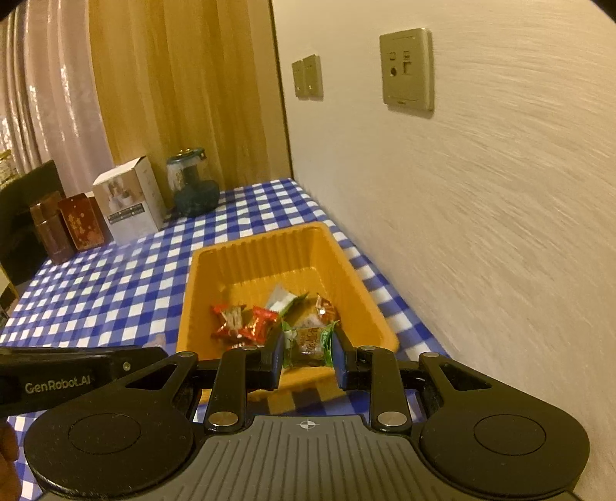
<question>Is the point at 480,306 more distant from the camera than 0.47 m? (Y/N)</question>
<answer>N</answer>
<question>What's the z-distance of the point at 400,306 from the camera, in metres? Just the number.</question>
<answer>0.377</answer>
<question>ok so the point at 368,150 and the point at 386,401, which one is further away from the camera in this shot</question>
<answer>point at 368,150</answer>
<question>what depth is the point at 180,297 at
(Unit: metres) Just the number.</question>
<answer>0.452</answer>
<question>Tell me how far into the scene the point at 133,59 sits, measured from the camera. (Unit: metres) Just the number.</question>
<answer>0.511</answer>
